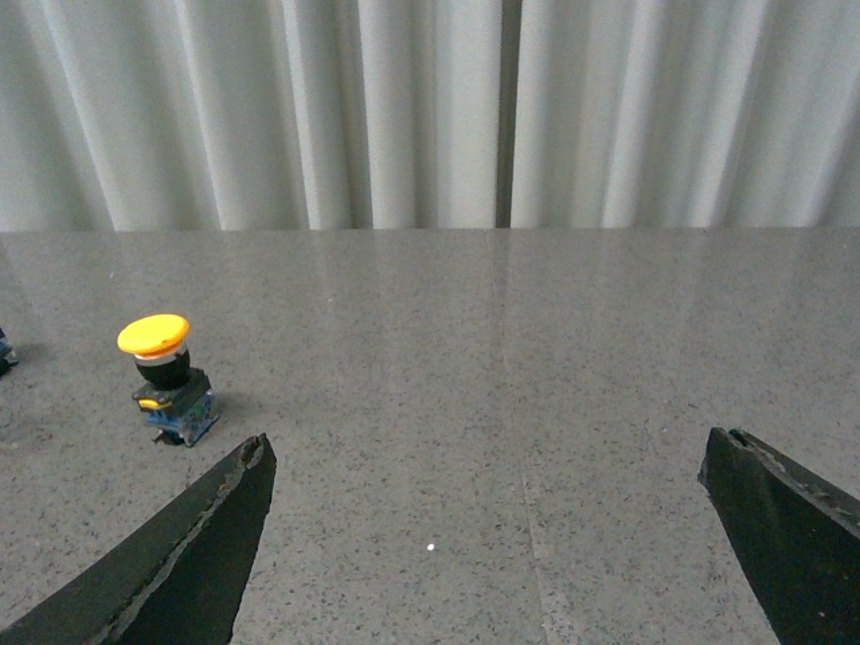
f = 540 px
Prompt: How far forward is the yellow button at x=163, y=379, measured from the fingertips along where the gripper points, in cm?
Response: 18.0 centimetres

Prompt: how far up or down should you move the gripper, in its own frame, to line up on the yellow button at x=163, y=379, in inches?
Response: down 4.5 inches

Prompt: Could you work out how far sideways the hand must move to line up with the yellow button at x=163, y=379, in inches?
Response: left 6.5 inches

